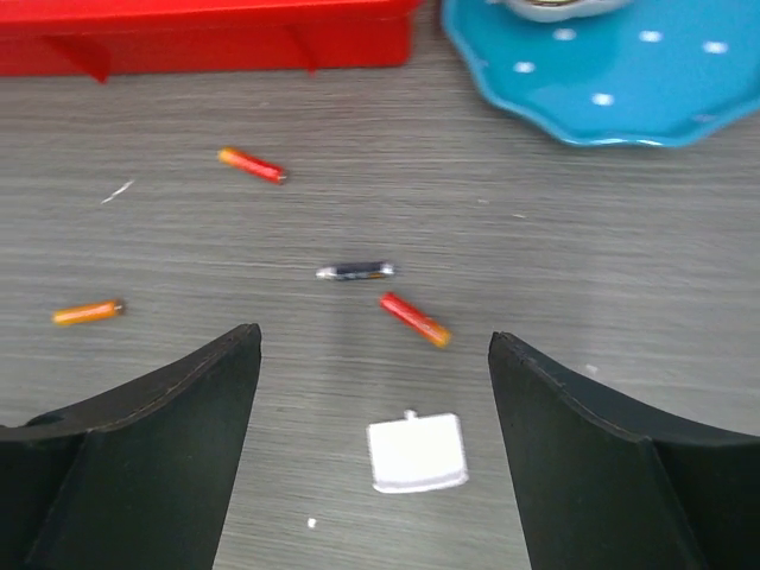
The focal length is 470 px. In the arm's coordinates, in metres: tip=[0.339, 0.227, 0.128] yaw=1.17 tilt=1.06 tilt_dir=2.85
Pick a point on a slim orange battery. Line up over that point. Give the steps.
Slim orange battery: pixel (407, 314)
Spot straight below the gripper: (414, 352)
Offset right in the picture ≈ -0.002 m
Offset up in the picture ≈ 0.020 m
Picture right, in the arm's axes = (cos(yaw), sin(yaw)) = (cos(1.17), sin(1.17)) = (0.390, 0.921)
Picture up, in the arm's axes = (-sin(yaw), cos(yaw)) = (-0.921, 0.390)
Move = offset right × picture right + offset up × picture up = -0.002 × (0.390, 0.921) + 0.020 × (-0.921, 0.390) = (-0.019, 0.006) m
New position = tip + move = (0.339, 0.227) + (-0.019, 0.006) = (0.320, 0.233) m
Length of the move = √((-0.019)² + 0.006²) = 0.01992 m
Lined up before moving (within 0.02 m)? 0.01992 < 0.02, so yes
